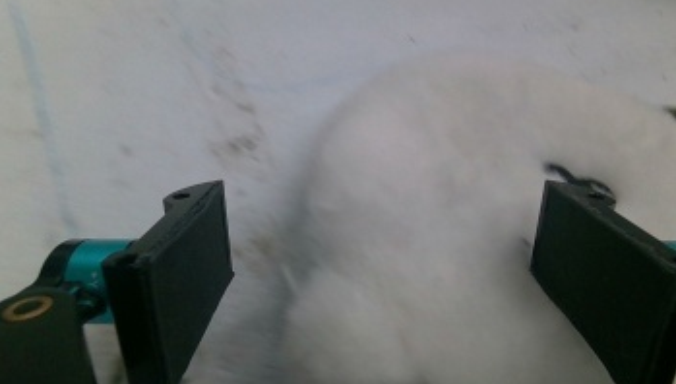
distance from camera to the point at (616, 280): 7.3 cm
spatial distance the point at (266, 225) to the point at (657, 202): 13.6 cm
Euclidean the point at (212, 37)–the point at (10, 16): 7.0 cm
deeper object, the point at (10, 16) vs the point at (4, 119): the point at (10, 16)
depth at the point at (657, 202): 14.6 cm
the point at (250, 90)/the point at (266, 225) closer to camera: the point at (266, 225)
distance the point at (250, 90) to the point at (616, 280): 12.2 cm
